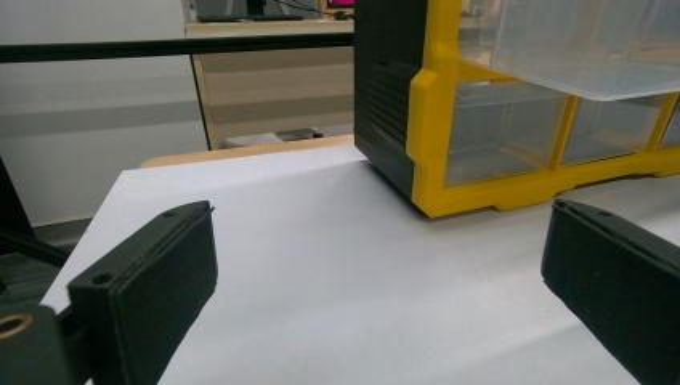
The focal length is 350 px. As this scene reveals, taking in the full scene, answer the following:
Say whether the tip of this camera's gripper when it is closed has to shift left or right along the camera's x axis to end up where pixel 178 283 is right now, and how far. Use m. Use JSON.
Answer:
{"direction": "left", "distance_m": 0.044}

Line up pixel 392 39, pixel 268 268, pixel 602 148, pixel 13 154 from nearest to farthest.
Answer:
pixel 268 268 → pixel 392 39 → pixel 602 148 → pixel 13 154

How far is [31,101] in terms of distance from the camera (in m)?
1.112

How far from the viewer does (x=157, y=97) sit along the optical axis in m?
1.228

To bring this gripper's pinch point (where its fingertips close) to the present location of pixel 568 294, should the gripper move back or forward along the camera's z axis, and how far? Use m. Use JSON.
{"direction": "back", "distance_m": 0.025}

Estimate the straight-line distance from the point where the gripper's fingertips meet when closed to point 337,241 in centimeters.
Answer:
14.6

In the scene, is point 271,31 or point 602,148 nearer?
point 602,148

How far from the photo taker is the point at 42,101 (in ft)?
3.680

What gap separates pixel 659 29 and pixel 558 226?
0.118 metres

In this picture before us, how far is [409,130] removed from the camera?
0.792ft

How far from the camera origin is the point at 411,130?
0.788ft

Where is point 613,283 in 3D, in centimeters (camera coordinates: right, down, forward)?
(5.9, 1.9, 7.4)

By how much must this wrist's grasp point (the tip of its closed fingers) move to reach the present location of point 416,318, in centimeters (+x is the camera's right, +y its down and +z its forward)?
(3.2, 6.1, 7.7)

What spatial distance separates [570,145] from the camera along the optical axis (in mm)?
302

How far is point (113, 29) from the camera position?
43.43 inches

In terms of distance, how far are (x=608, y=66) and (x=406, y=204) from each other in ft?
0.587

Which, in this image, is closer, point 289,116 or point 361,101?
point 361,101

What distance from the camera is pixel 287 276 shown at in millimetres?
223

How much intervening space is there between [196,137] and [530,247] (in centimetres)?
130.5

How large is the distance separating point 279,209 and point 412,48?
0.538ft

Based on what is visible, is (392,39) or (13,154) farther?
(13,154)

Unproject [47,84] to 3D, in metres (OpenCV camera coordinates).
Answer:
(-0.940, -0.348, 1.107)

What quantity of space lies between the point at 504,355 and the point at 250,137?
4.447 feet

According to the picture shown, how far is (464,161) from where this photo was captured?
0.272m

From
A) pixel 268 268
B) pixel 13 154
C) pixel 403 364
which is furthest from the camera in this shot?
pixel 13 154

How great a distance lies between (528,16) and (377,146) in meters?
0.163

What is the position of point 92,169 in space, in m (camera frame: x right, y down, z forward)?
(-0.899, -0.085, 1.251)
